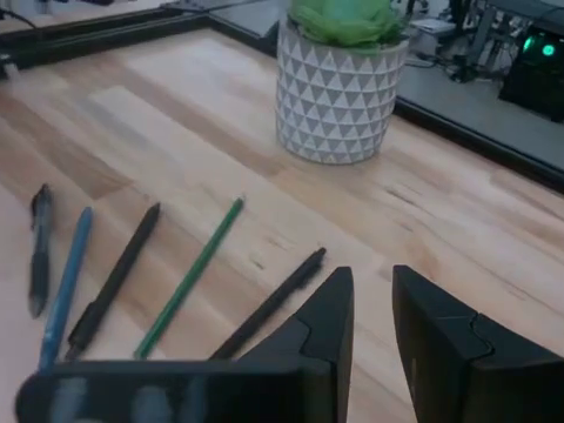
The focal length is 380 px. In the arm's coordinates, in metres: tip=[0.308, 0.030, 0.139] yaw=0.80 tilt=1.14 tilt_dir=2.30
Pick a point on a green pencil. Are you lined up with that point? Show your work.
Green pencil: at (161, 323)
Going straight down, the gripper lands: below the image
Error right in the image ≈ -0.107 m
Error up in the image ≈ 0.066 m
Image right, in the arm's axes = (cos(yaw), sin(yaw)) = (cos(0.80), sin(0.80)) = (0.697, 0.717)
Image up, in the arm's axes = (-sin(yaw), cos(yaw)) = (-0.717, 0.697)
Move = error right × image right + error up × image up = -0.107 × (0.697, 0.717) + 0.066 × (-0.717, 0.697) = (-0.122, -0.031) m
Target = tip + move = (0.308, 0.030) + (-0.122, -0.031) = (0.186, -0.001) m
Distance to move = √((-0.122)² + (-0.031)²) = 0.126 m
Lined up (within 0.02 m)? 0.126 ≥ 0.02, so no
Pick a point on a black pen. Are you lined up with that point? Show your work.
Black pen: at (41, 206)
Going straight down, the gripper lands: below the image
Error right in the image ≈ -0.237 m
Error up in the image ≈ 0.163 m
Image right, in the arm's axes = (cos(yaw), sin(yaw)) = (cos(0.80), sin(0.80)) = (0.697, 0.717)
Image up, in the arm's axes = (-sin(yaw), cos(yaw)) = (-0.717, 0.697)
Move = error right × image right + error up × image up = -0.237 × (0.697, 0.717) + 0.163 × (-0.717, 0.697) = (-0.282, -0.056) m
Target = tip + move = (0.308, 0.030) + (-0.282, -0.056) = (0.026, -0.026) m
Distance to move = √((-0.282)² + (-0.056)²) = 0.288 m
Lined up (within 0.02 m)? 0.288 ≥ 0.02, so no
